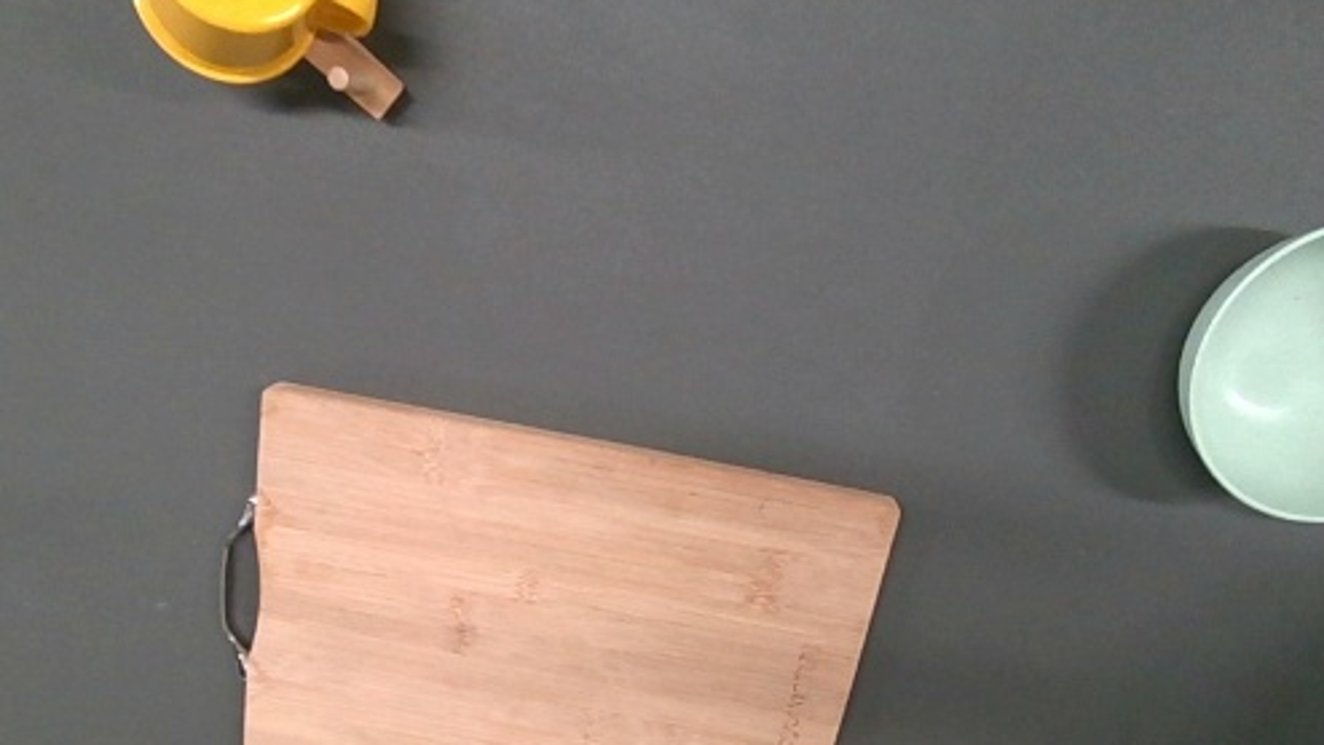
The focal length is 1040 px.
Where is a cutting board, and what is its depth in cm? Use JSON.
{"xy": [537, 633], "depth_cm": 56.4}
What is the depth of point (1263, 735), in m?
0.563
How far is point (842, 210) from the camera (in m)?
0.491
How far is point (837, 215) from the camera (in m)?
0.492
